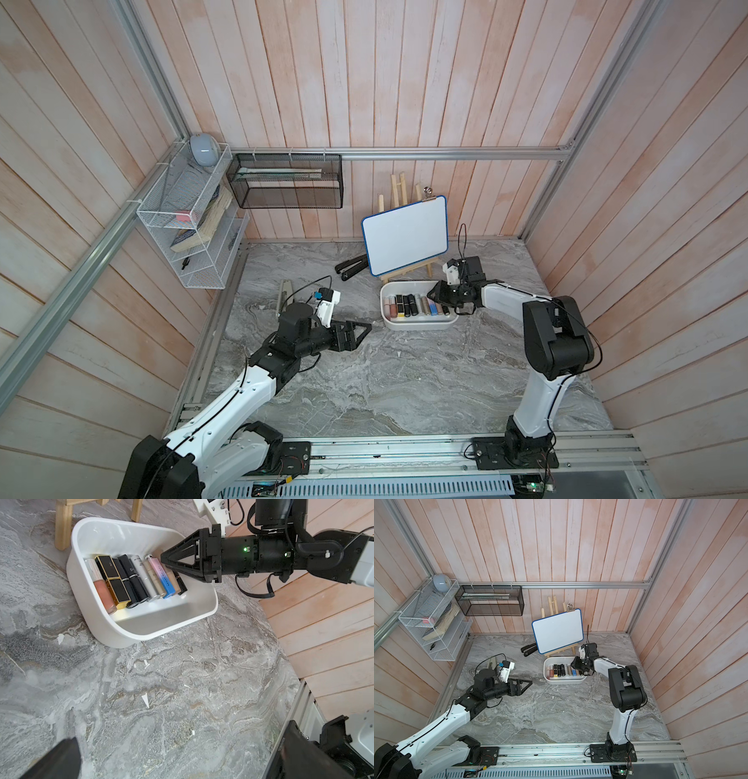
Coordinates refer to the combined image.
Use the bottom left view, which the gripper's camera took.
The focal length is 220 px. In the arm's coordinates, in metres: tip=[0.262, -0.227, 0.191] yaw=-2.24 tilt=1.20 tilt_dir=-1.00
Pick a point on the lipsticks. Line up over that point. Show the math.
Lipsticks: at (135, 578)
Going straight down, the gripper lands at: (62, 766)
Error right in the image ≈ 0.028 m
Error up in the image ≈ 0.229 m
Image right, in the arm's axes = (cos(yaw), sin(yaw)) = (cos(-2.24), sin(-2.24)) = (-0.620, -0.784)
Image up, in the arm's axes = (-sin(yaw), cos(yaw)) = (0.784, -0.620)
Move = error right * image right + error up * image up = 0.028 * (-0.620, -0.784) + 0.229 * (0.784, -0.620) = (0.162, -0.164) m
New position = tip + move = (0.262, -0.227) + (0.162, -0.164) = (0.424, -0.391) m
Distance to move = sqrt(0.162^2 + (-0.164)^2) = 0.231 m
Lined up to begin with (within 0.02 m)? 0.231 >= 0.02, so no
